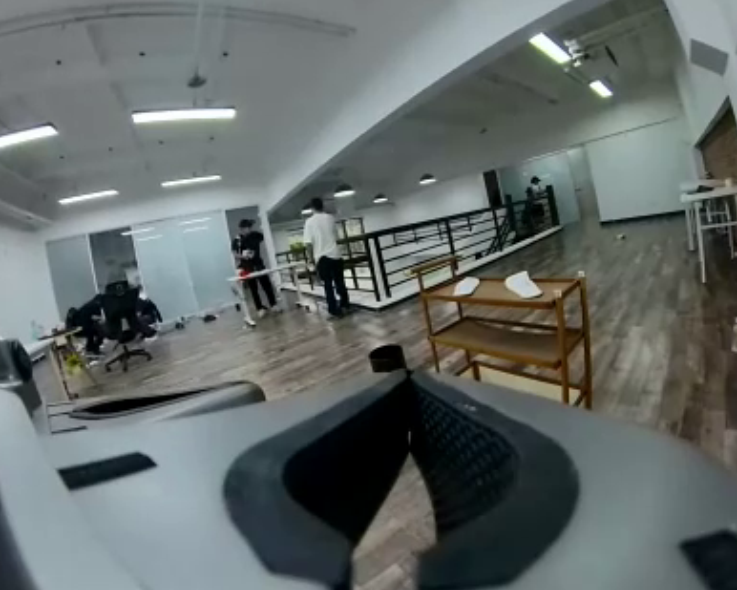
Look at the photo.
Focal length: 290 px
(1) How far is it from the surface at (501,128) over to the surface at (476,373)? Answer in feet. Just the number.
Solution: 19.6
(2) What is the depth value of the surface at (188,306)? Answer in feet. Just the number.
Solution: 20.4
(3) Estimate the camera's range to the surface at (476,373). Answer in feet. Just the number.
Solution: 5.1
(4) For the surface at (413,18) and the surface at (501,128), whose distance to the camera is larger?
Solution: surface at (501,128)
